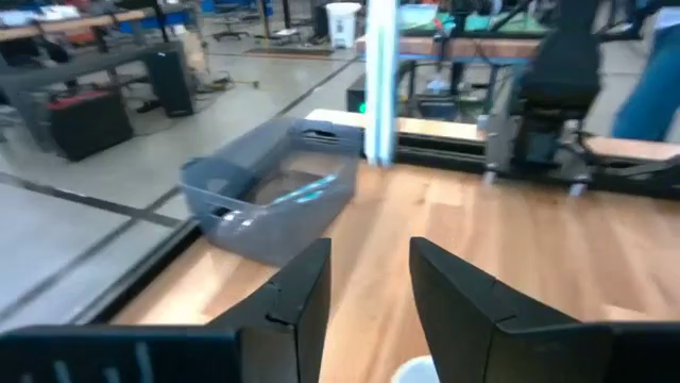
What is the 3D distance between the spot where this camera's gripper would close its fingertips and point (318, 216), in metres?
0.266

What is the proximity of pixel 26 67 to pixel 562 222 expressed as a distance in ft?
11.552

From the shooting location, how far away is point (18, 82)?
2.438 metres

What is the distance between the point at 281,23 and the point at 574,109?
232.69 inches

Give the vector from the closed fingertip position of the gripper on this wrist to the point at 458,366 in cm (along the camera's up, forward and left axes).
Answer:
(-1.8, -3.6, -1.5)

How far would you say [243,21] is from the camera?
563.0cm

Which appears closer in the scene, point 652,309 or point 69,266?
point 652,309

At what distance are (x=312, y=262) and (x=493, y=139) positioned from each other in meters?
0.509

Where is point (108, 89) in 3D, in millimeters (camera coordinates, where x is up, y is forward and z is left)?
(812, 2648, 1814)

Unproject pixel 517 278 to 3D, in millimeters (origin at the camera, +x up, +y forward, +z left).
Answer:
(-81, 330, -170)

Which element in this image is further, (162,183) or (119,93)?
(119,93)

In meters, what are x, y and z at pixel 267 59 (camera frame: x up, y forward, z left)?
(1.933, 4.901, 1.073)

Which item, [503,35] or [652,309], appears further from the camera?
[503,35]

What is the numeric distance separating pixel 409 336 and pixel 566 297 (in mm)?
153

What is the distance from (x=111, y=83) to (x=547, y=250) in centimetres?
337.7

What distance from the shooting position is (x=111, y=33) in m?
3.293

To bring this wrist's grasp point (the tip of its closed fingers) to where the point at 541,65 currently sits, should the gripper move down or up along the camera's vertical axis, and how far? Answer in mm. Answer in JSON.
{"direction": "up", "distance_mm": 169}

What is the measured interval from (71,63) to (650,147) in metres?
3.702

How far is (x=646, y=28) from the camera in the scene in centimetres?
123.6

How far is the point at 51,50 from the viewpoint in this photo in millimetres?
2685

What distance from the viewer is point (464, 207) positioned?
429 mm

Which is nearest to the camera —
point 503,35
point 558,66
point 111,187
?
point 558,66

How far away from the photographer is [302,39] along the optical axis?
5.221 meters

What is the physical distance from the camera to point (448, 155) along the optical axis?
51.0cm

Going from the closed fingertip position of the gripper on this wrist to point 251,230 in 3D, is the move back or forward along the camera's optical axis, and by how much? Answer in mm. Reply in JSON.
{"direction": "forward", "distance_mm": 223}

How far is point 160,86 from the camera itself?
3.129m

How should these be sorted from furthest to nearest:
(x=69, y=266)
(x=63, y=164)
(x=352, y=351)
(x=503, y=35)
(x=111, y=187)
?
(x=63, y=164), (x=111, y=187), (x=69, y=266), (x=503, y=35), (x=352, y=351)
